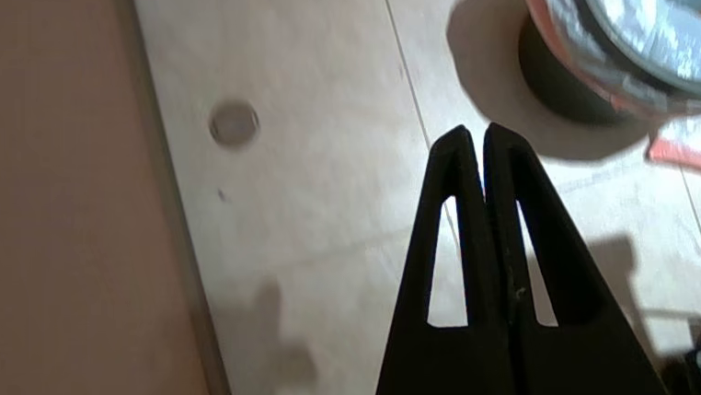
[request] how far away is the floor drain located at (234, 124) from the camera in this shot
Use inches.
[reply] The floor drain located at (234, 124) appears at a camera distance of 29 inches.
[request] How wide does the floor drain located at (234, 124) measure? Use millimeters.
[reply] Measured across, the floor drain located at (234, 124) comes to 58 millimeters.
